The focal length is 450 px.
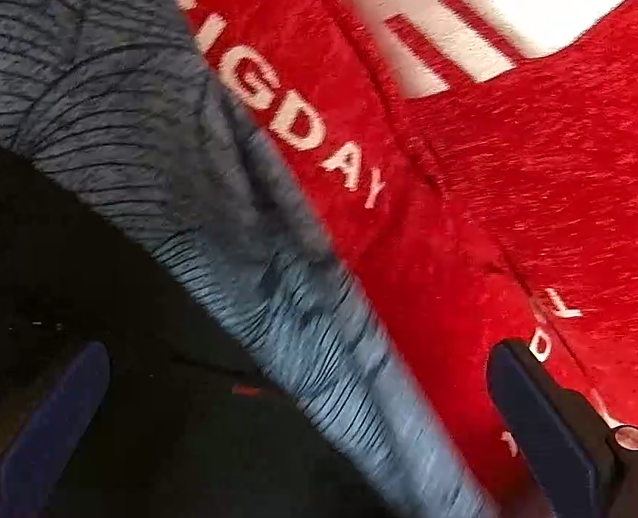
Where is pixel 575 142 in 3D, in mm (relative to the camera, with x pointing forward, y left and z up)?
(214, -140, 59)

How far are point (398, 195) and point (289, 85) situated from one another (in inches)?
4.49

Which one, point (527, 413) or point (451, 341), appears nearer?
point (527, 413)

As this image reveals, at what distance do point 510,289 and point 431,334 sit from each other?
0.087m

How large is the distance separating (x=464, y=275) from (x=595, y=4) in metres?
0.192

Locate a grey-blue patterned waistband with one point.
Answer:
(159, 146)

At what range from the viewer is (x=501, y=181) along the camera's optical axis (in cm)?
26.4

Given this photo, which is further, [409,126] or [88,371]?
[409,126]

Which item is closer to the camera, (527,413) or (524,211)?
(527,413)

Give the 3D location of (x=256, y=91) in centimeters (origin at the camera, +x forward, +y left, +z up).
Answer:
(19.3, 2.8, 7.5)

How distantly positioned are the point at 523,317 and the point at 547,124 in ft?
0.540

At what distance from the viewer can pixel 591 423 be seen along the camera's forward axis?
7.5 centimetres

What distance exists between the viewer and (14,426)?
7.0 cm

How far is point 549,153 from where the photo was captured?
0.747 feet

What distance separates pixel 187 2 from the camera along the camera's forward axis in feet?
0.544

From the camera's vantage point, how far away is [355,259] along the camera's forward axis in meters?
0.258

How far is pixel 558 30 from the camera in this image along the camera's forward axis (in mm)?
172

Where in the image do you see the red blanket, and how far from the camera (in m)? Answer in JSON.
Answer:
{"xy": [622, 184], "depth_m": 0.214}

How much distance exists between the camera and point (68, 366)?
0.093 meters
